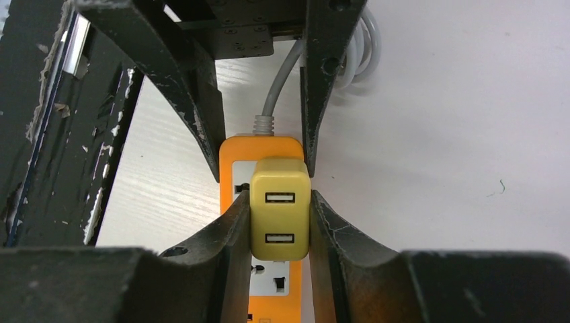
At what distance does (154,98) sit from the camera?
23.9 centimetres

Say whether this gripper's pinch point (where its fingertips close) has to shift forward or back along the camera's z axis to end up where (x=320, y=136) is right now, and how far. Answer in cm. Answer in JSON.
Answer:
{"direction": "forward", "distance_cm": 8.6}

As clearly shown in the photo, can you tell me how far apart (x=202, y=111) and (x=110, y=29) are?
0.06 meters

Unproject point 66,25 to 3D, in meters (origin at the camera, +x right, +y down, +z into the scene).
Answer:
(-0.180, -0.113, 0.239)

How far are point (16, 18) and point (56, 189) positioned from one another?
0.477ft

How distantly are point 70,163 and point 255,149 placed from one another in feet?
0.58

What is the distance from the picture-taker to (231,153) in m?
0.16

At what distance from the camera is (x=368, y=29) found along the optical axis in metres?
0.23

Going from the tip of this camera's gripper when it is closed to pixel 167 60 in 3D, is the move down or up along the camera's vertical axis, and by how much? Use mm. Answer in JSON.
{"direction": "up", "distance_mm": 59}

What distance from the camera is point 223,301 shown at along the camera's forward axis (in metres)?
0.07

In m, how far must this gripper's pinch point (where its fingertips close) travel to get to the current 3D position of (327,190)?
0.09

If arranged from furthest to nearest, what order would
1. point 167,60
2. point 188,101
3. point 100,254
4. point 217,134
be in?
1. point 217,134
2. point 188,101
3. point 167,60
4. point 100,254

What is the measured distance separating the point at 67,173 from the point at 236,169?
16.8cm

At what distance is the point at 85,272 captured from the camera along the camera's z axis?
1.31 inches

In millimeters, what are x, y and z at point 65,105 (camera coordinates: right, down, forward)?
(-181, -47, 239)

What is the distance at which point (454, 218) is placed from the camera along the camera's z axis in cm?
23.1

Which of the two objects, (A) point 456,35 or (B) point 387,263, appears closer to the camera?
(B) point 387,263

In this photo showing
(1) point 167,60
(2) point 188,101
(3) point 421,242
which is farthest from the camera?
(3) point 421,242

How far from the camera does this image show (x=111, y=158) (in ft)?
0.78

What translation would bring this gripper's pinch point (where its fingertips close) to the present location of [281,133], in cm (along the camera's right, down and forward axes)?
(0.0, -4.0, 8.6)

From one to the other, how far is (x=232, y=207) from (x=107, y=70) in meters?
0.20

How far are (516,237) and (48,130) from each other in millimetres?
390

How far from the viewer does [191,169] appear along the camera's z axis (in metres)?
0.24

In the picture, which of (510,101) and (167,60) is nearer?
(167,60)

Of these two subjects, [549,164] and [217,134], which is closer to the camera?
[217,134]

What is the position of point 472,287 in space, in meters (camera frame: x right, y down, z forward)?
(0.021, 0.014, 0.032)

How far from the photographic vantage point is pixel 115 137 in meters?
0.24
